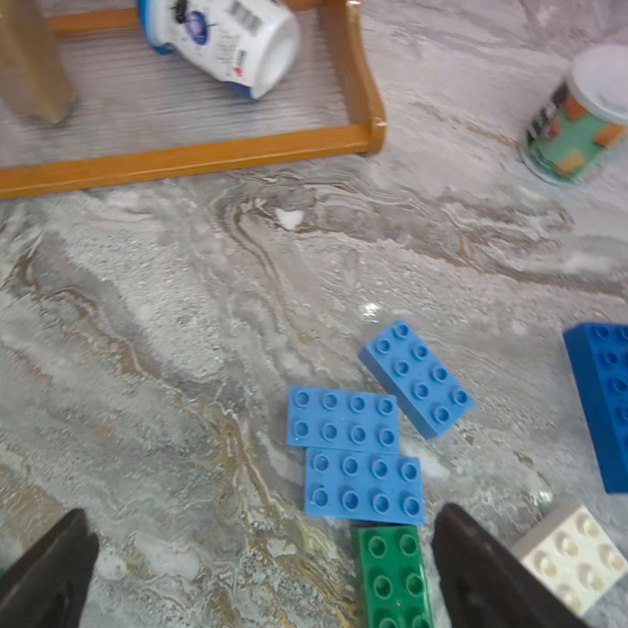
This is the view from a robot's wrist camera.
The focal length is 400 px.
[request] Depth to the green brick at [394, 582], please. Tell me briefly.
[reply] It's 0.198 m away.
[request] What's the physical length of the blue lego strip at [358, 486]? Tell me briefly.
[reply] close to 0.064 m
